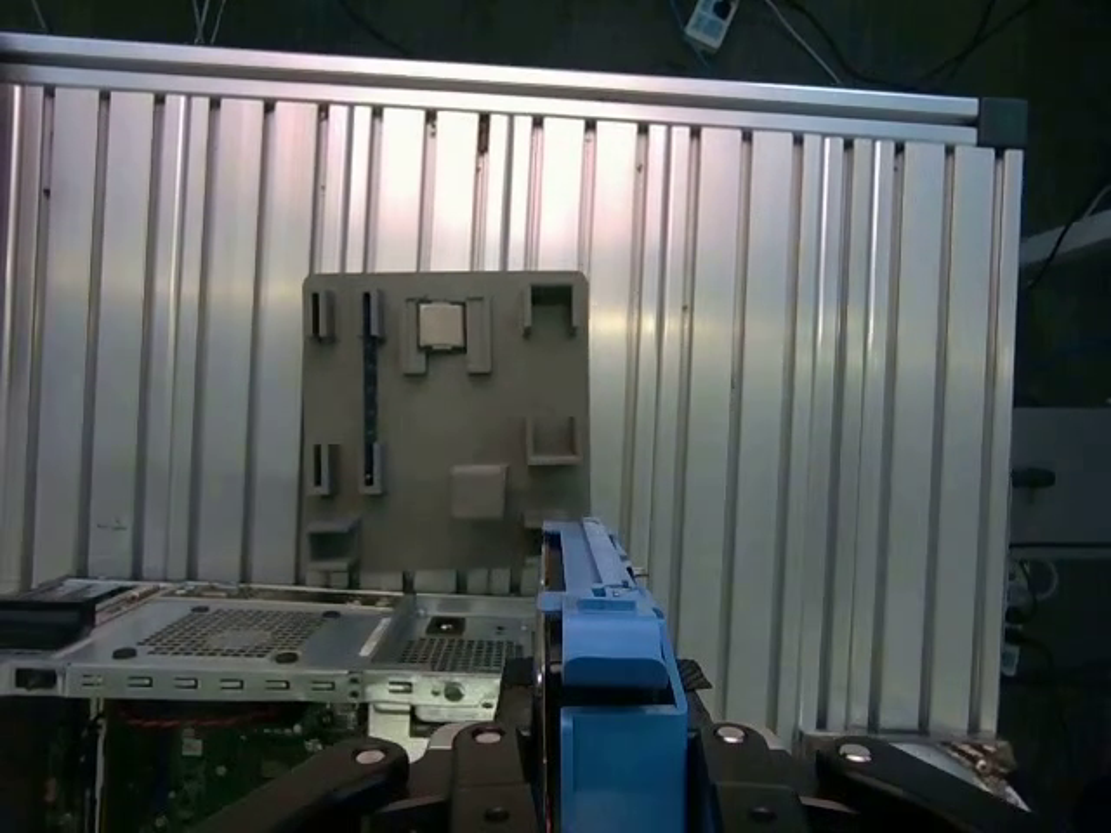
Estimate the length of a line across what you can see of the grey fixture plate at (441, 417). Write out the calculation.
Real size ≈ 23.5 cm
Edges: (443, 273), (443, 592)
Size in pixels = 592 − 273 = 319 px
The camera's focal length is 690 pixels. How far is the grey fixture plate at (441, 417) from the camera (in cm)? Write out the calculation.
Distance = focal length × real size / size in pixels = 690 × 23.5 / 319 = 50.8 cm
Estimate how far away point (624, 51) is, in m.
1.359
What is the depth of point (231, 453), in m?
0.504
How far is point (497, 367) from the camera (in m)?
0.504
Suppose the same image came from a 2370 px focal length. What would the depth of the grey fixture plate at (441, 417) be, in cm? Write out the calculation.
Distance = focal length × real size / size in pixels = 2370 × 23.5 / 319 = 174.6 cm
